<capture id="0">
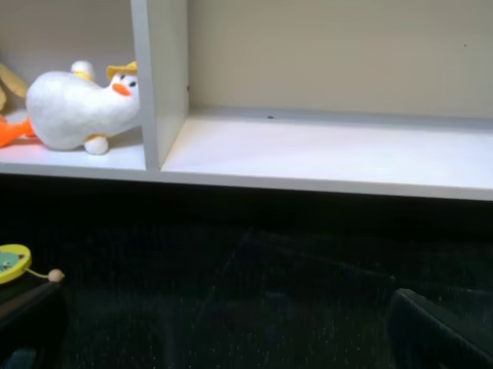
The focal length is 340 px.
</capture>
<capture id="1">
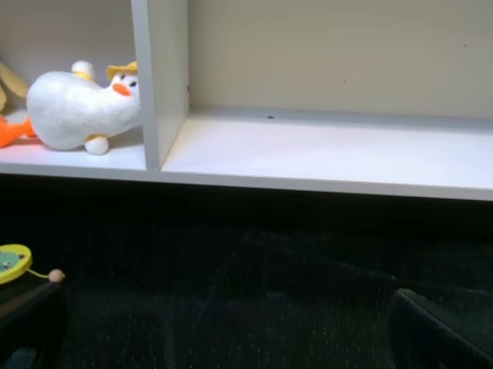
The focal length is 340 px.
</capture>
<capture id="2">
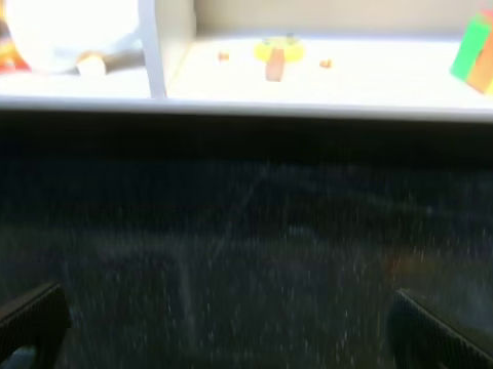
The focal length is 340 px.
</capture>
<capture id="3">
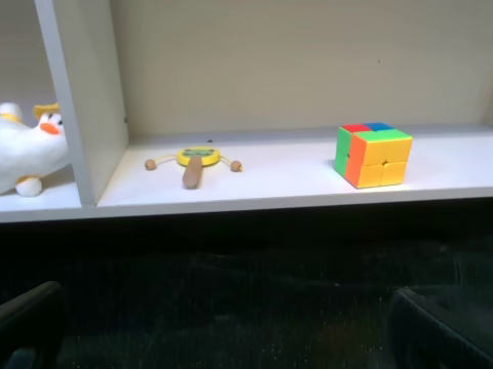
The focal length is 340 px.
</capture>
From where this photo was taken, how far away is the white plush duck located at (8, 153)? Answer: 292 mm
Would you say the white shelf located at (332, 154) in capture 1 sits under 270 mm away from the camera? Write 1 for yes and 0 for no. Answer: 0
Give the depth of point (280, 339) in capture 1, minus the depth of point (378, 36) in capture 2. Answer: -132 mm
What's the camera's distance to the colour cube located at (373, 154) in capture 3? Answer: 317 mm
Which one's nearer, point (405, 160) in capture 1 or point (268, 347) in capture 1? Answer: point (268, 347) in capture 1
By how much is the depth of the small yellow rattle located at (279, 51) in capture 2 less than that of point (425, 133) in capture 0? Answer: 102 mm
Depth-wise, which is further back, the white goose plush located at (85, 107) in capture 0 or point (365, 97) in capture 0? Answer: point (365, 97) in capture 0
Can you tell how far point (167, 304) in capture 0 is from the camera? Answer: 286 mm
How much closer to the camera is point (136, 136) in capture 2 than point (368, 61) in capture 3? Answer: 85 mm
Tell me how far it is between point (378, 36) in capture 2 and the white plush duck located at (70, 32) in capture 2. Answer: 327 mm
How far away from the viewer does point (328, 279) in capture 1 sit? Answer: 326 mm
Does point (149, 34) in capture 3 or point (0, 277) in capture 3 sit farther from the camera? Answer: point (149, 34) in capture 3
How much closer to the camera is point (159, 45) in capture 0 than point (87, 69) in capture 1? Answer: 47 mm
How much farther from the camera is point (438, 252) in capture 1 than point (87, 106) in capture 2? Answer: 91 mm
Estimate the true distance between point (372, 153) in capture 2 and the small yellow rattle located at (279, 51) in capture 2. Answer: 147 mm
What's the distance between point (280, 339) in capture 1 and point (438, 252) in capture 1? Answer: 211 mm
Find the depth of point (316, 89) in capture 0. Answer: 464 mm
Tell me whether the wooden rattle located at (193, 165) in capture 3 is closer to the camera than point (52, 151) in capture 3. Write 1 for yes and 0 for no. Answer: 0
